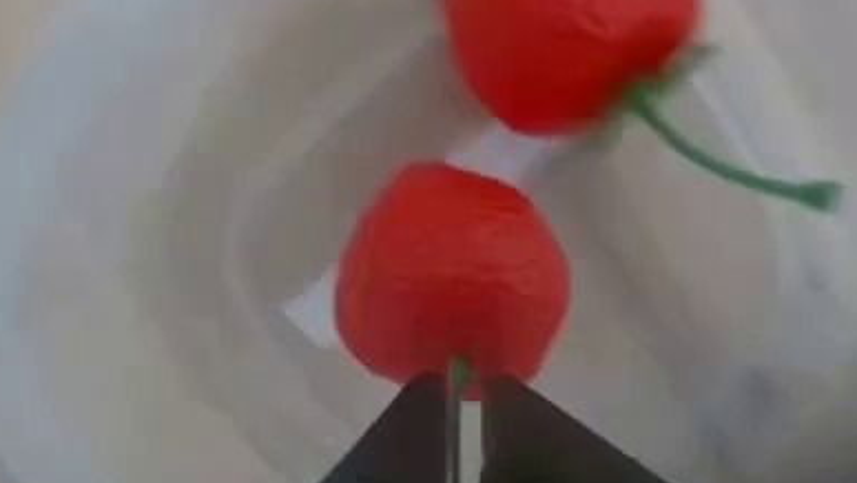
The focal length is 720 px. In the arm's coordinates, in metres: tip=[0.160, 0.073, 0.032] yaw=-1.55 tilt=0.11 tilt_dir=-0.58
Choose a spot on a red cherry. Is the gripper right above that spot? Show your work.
Red cherry: pixel (450, 280)
Where the gripper would land: (441, 303)
Error right in the picture ≈ -0.004 m
Error up in the picture ≈ 0.018 m
Picture right, in the arm's axes = (cos(yaw), sin(yaw)) = (cos(-1.55), sin(-1.55)) = (0.021, -1.000)
Picture up, in the arm's axes = (-sin(yaw), cos(yaw)) = (1.000, 0.021)
Move = error right × picture right + error up × picture up = -0.004 × (0.021, -1.000) + 0.018 × (1.000, 0.021) = (0.018, 0.004) m
Goal = tip + move = (0.160, 0.073) + (0.018, 0.004) = (0.178, 0.077) m
Distance to move = √(0.018² + 0.004²) = 0.018 m
Lined up (within 0.02 m)? 0.018 < 0.02, so yes
